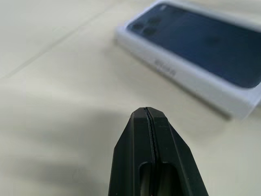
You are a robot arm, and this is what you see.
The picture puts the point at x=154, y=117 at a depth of 8 cm.
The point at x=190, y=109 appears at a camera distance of 12 cm.
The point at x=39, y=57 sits 17 cm from the camera.
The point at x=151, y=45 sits 14 cm from the camera.
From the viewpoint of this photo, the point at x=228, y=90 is 11 cm away.
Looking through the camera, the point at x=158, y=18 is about 16 cm away.
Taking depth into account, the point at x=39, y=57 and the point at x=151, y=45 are 12 cm apart.
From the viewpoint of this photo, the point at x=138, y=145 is 6 cm away.
